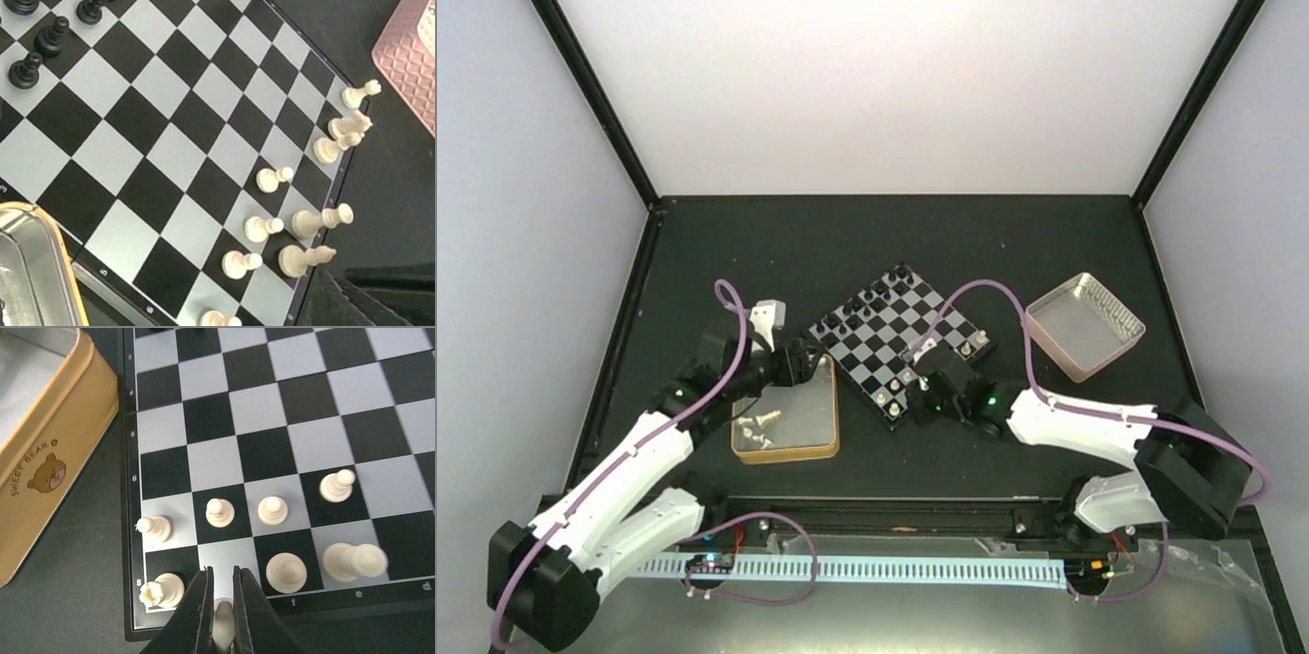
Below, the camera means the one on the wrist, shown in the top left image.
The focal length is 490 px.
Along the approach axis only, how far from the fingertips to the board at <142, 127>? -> 19.0 cm
